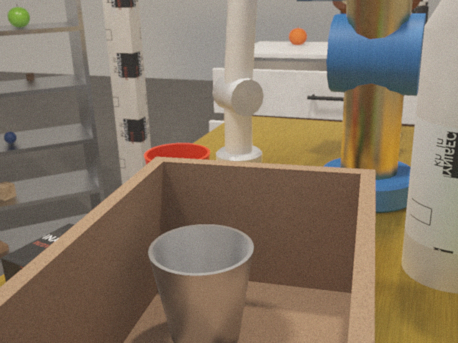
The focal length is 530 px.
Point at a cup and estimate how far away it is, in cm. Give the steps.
Position in the image: (202, 294)
Opposite edges: (156, 283), (247, 283)
Apparent size = 247 - 156 = 91 px
Physical size: about 6.9 cm
Distance = focal length * physical size / apparent size = 530 * 6.9 / 91 = 40.2 cm
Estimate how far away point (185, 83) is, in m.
5.048
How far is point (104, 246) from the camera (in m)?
0.381
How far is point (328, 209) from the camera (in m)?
0.457
